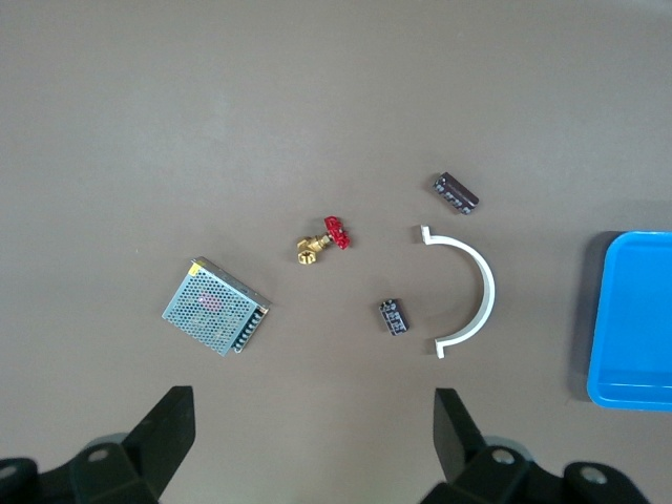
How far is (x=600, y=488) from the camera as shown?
0.091 m

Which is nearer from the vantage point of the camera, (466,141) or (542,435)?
(466,141)

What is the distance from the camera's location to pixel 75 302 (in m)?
0.635

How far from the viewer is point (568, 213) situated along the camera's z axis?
58.3cm

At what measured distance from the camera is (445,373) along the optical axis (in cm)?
63.2

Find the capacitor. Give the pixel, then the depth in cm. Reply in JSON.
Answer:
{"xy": [457, 193], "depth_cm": 56.0}

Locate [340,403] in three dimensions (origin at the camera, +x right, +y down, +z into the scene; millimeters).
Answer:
(2, 235, 648)

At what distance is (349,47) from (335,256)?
0.961ft

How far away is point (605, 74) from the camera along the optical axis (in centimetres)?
55.1

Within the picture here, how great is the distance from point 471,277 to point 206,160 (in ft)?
1.401

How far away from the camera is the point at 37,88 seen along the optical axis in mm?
582

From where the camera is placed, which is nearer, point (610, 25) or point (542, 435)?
point (610, 25)

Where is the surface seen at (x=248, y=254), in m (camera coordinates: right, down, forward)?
(-0.137, -0.003, 0.612)

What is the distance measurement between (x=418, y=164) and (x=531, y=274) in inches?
9.25

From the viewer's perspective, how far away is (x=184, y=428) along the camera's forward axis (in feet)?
0.470

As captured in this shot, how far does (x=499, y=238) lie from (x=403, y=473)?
1.340 feet

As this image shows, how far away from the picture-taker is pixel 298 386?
64.6cm
